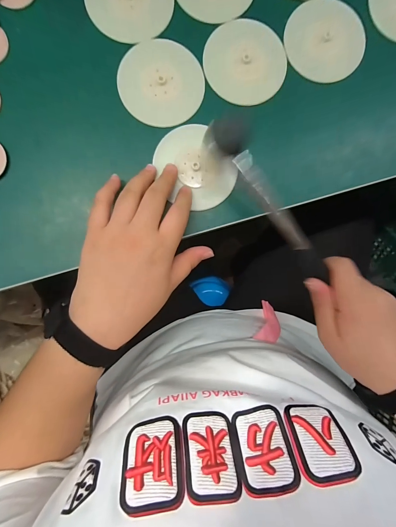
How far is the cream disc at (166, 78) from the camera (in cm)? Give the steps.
Edges: (160, 38), (160, 127)
Actual span ≈ 9.0 cm
Span in the image = 127 - 38 = 89 px
Focal length ≈ 260 px
Depth = focal length * actual span / span in the image = 260 * 9.0 / 89 = 26.3 cm
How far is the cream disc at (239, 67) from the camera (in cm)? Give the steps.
Edges: (244, 18), (244, 106)
Actual span ≈ 9.1 cm
Span in the image = 106 - 18 = 88 px
Depth = focal length * actual span / span in the image = 260 * 9.1 / 88 = 26.9 cm
